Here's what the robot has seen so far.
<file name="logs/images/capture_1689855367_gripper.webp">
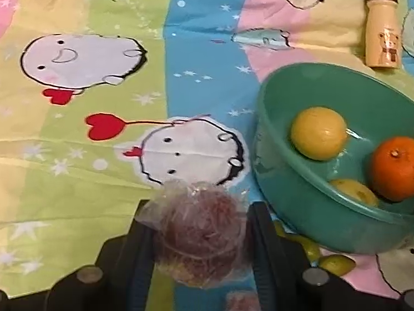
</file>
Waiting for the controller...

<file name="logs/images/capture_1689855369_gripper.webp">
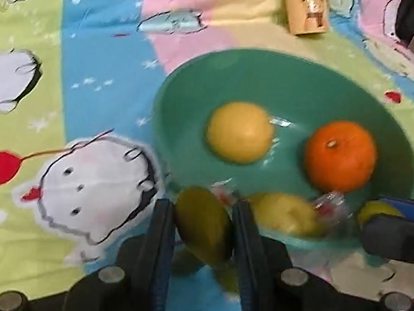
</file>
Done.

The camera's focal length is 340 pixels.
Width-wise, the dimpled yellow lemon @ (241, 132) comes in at six centimetres.
